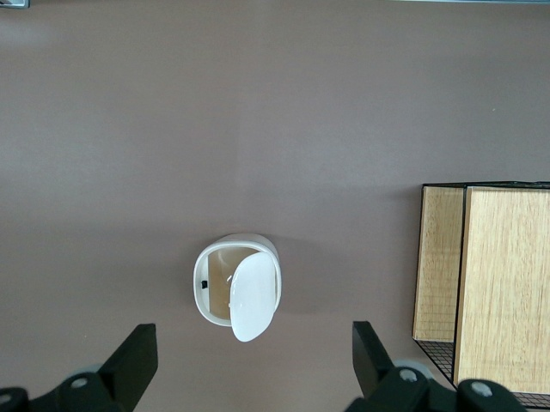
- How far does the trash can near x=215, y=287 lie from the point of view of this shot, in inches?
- Depth: 20.0 in.
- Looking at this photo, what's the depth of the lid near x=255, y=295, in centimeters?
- Maybe 49.5 cm.
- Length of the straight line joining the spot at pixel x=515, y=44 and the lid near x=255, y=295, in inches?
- Best guess: 25.7 in.
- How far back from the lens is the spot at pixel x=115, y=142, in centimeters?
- Somewhere near 63.0 cm.
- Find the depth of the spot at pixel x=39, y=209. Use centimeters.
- It's 63.8 cm away.
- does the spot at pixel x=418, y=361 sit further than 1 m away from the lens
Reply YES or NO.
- NO.
